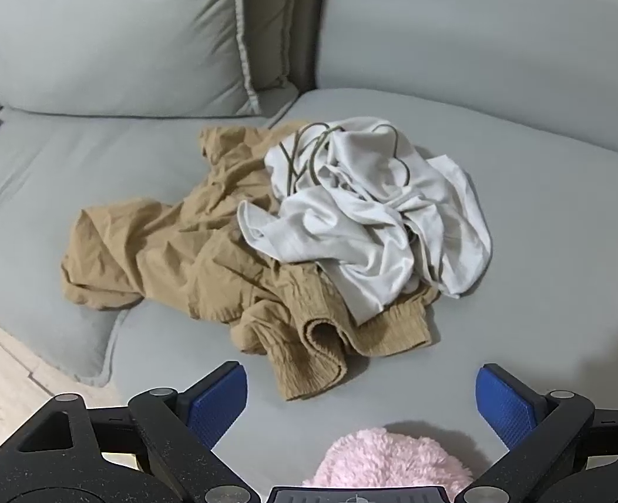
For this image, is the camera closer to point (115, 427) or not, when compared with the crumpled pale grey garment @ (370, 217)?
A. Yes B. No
A
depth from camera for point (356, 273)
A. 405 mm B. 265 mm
A
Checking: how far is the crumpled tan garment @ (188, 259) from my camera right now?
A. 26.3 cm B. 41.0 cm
B
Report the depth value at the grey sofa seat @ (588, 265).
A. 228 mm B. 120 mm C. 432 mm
C
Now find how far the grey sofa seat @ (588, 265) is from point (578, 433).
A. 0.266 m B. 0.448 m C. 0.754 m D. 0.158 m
B
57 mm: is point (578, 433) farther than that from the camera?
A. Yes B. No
A
